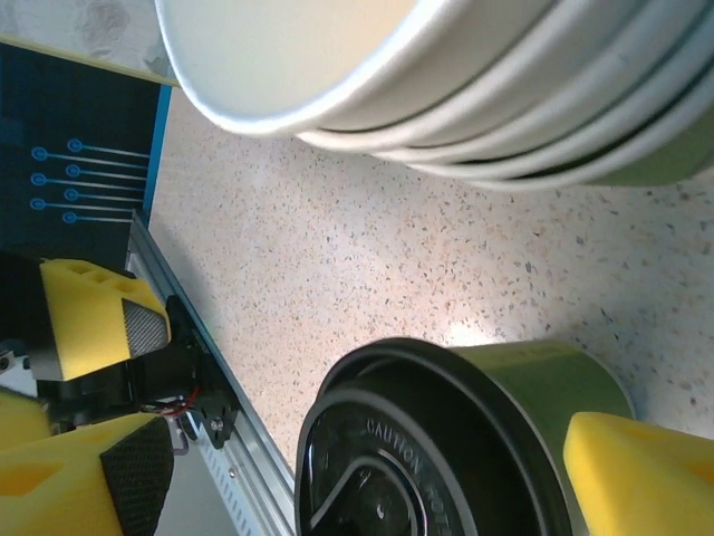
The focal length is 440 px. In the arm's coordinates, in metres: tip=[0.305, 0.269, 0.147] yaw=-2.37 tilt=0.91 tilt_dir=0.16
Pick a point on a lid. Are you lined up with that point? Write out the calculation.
Lid: pixel (435, 458)
Where the gripper would land if it went straight down: (439, 409)
Error right in the picture: about 0.004 m
Error up in the picture: about -0.009 m
Picture right, in the arm's axes = (cos(yaw), sin(yaw)) = (cos(-2.37), sin(-2.37)) = (-0.717, -0.697)
Picture up, in the arm's axes = (-sin(yaw), cos(yaw)) = (0.697, -0.717)
Move = error right * picture right + error up * picture up = 0.004 * (-0.717, -0.697) + (-0.009) * (0.697, -0.717) = (-0.009, 0.004) m
New position = tip + move = (0.305, 0.269) + (-0.009, 0.004) = (0.296, 0.273) m
Distance to move = sqrt((-0.009)^2 + 0.004^2) = 0.010 m
Lined up (within 0.02 m)? 0.010 < 0.02, so yes
